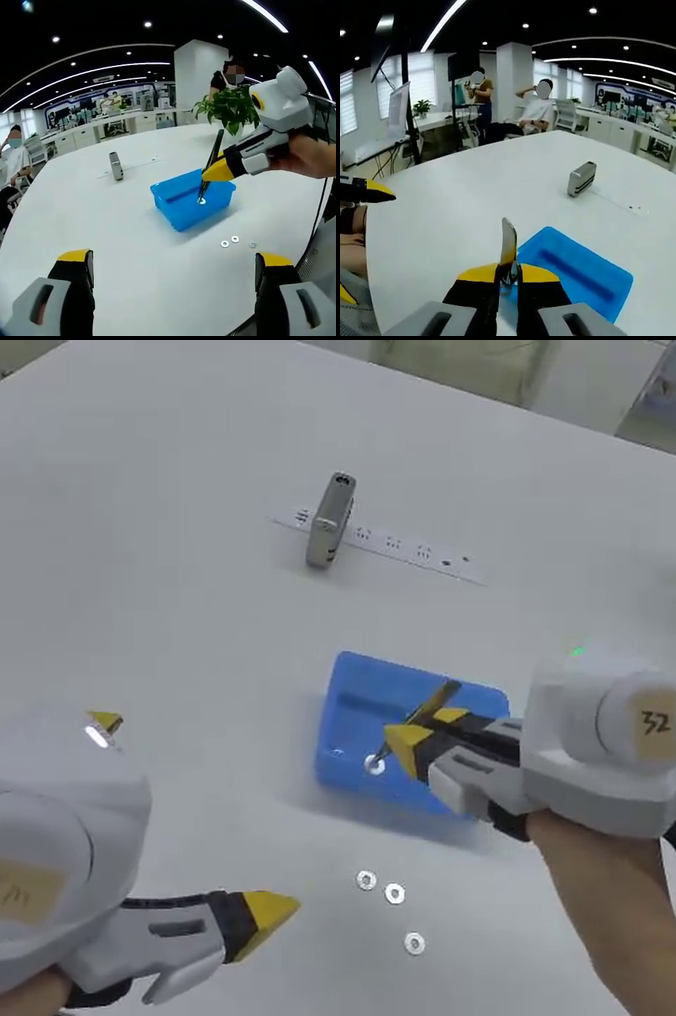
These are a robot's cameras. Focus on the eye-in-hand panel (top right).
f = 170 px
more distant of the spot at pixel 499,304 / the table near 513,180:
The table near 513,180
camera-to-spot at pixel 637,149 distance:
2.21 metres
the spot at pixel 483,54 depth:
3.75 metres
the spot at pixel 568,131 depth:
2.55 metres
dist the table near 513,180 to the spot at pixel 479,55:
1.65 metres
the spot at pixel 501,60 vs the spot at pixel 479,55 closest:
The spot at pixel 479,55
depth of the spot at pixel 633,243:
0.25 metres
